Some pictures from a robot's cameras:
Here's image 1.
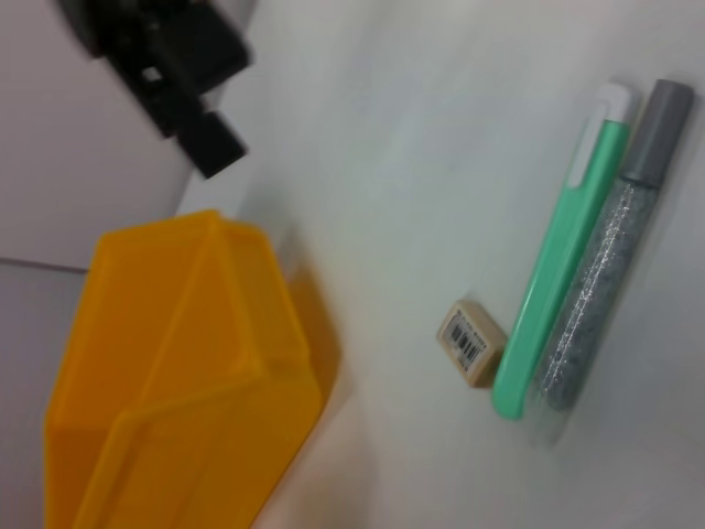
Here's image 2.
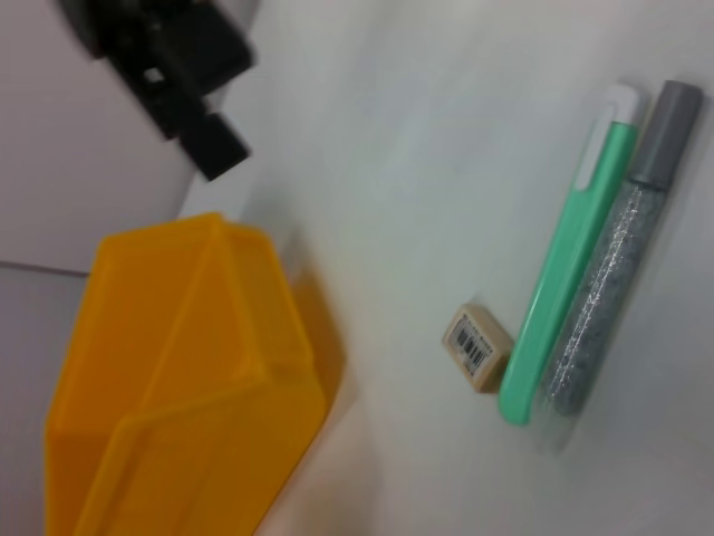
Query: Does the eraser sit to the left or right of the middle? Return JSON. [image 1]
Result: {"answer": "right"}
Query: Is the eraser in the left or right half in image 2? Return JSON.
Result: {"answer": "right"}
